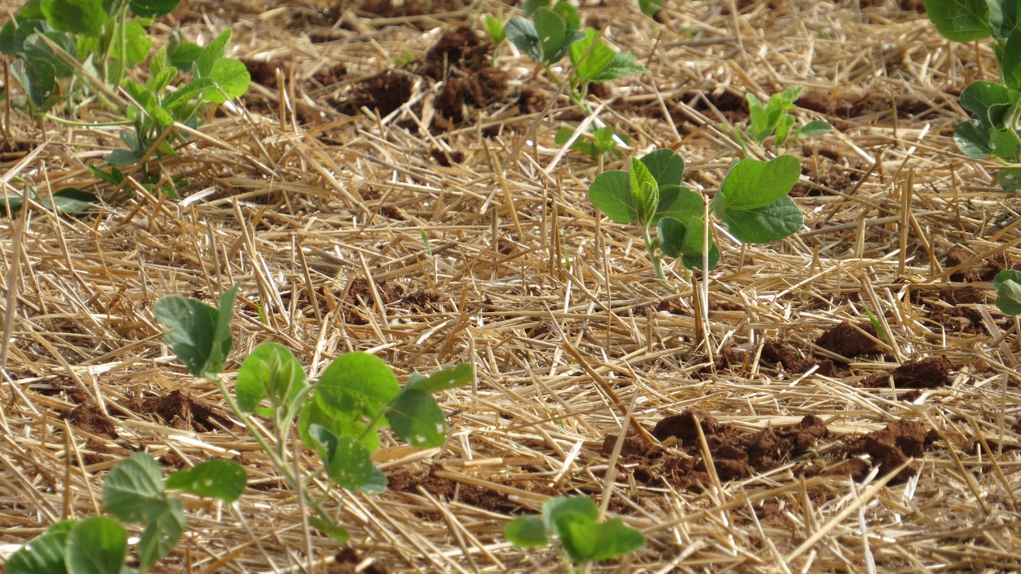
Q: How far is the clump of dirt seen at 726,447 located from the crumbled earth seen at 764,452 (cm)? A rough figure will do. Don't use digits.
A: Two centimetres
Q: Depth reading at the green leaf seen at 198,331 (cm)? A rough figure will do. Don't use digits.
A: Seventy centimetres
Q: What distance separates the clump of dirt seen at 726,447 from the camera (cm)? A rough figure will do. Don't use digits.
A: Seventy-eight centimetres
